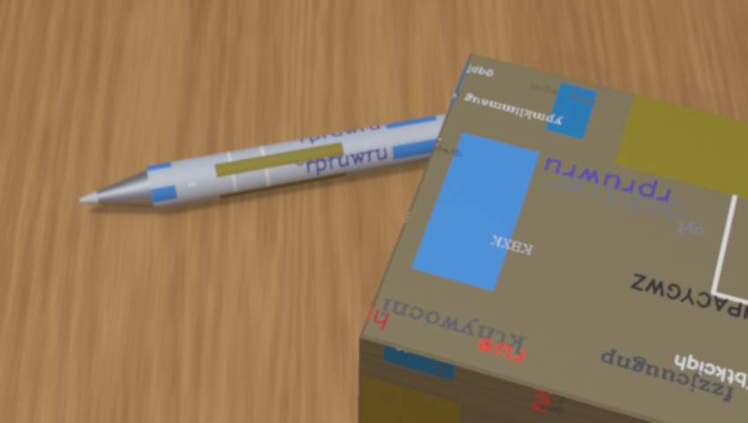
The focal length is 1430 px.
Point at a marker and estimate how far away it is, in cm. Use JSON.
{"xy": [274, 166], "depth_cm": 43.6}
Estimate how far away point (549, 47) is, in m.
0.484
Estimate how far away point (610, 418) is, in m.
0.339
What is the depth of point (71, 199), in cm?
44.3
